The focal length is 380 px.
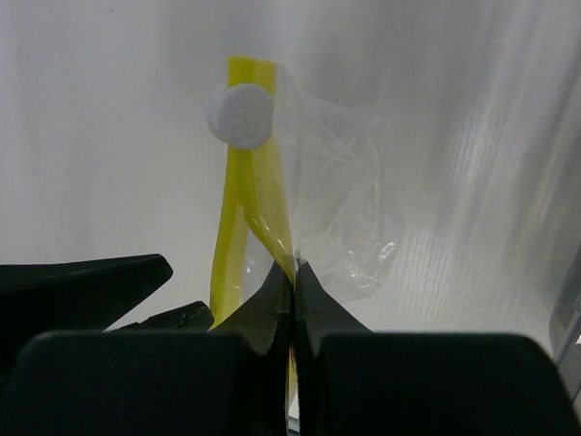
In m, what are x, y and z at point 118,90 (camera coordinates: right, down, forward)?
(-0.126, -0.093, 0.276)

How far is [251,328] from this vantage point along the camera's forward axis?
8.1cm

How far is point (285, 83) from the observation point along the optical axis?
0.232 metres

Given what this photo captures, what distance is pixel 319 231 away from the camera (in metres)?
0.252

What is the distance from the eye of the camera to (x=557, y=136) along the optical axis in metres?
0.192

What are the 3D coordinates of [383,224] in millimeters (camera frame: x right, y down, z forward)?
(59, 4, 237)

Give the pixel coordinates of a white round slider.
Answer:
(240, 115)

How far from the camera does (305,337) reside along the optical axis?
75 millimetres

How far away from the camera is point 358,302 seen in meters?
0.260

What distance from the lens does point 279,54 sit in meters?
0.229

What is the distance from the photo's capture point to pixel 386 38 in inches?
8.12

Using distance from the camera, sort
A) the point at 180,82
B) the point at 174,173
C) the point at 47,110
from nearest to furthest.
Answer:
the point at 180,82 → the point at 174,173 → the point at 47,110

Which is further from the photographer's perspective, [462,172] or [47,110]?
[47,110]

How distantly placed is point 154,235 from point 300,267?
0.208 metres

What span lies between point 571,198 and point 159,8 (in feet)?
0.898

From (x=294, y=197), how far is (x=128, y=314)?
0.203 meters

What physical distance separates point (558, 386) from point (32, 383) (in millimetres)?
44

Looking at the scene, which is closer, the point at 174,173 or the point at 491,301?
the point at 491,301
